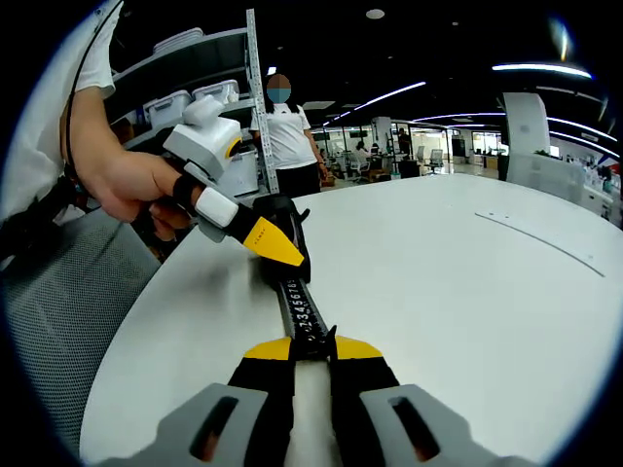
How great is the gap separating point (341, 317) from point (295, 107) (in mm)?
1451

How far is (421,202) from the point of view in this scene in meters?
0.398

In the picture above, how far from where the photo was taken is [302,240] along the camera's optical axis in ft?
0.603

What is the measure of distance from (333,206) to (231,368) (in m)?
0.396

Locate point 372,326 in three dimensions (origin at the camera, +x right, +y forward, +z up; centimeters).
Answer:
(4.1, 13.4, -6.2)

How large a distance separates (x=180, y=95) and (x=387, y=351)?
4.693 feet

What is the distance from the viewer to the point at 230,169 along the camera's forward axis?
1.110m

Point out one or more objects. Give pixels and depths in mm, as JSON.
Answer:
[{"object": "person", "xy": [288, 135], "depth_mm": 1220}]

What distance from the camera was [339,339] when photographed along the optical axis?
3.89 inches

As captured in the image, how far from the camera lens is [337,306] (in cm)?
16.1

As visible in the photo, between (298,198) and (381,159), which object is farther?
(381,159)

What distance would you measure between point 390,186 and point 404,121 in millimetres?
6014

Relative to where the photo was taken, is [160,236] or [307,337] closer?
[307,337]

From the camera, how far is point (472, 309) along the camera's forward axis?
11.9 cm

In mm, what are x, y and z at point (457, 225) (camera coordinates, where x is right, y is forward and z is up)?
(221, 265, 23)

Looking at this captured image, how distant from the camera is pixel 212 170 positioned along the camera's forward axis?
0.597ft

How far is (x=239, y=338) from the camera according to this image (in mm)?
139

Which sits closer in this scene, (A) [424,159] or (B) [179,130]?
(B) [179,130]
